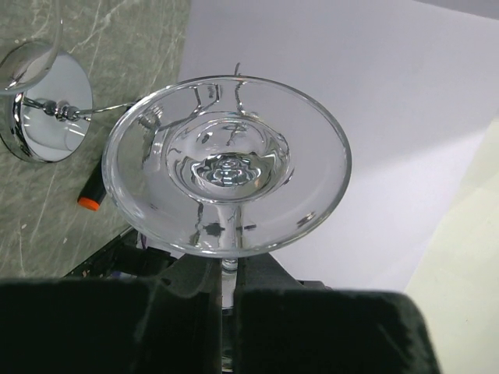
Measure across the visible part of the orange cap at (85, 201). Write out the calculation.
Real size ≈ 3.4 cm
Edges: (78, 199), (98, 207)
Size in the image = √((98 − 78)² + (207 − 199)²) = 22 px
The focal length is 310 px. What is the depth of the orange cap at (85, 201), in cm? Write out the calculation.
Depth = focal length × real size ÷ size in the image = 310 × 3.4 ÷ 22 = 47.9 cm
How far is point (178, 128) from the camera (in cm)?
14.2
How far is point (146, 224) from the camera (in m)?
0.109
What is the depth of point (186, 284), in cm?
7.2
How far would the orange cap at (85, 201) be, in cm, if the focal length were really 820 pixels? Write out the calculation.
Depth = focal length × real size ÷ size in the image = 820 × 3.4 ÷ 22 = 126.7 cm
